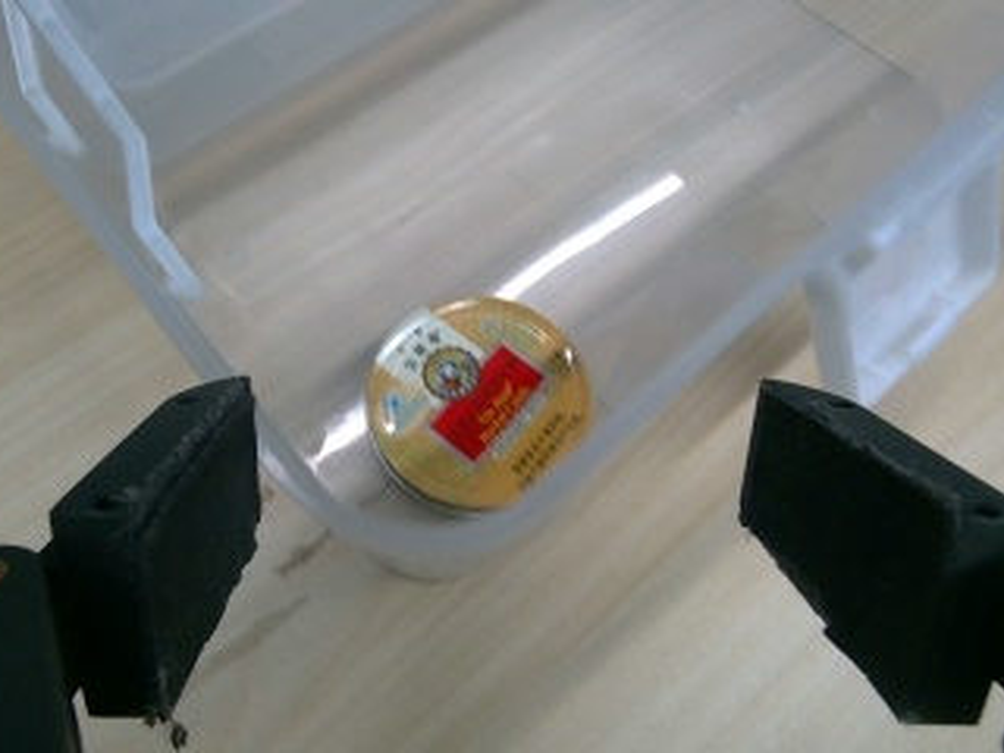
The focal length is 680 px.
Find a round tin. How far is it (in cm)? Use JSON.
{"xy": [478, 403], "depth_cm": 21.5}
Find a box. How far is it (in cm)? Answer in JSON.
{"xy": [782, 158], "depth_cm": 28.1}
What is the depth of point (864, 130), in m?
0.287
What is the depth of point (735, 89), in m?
0.296
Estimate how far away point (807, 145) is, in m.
0.284
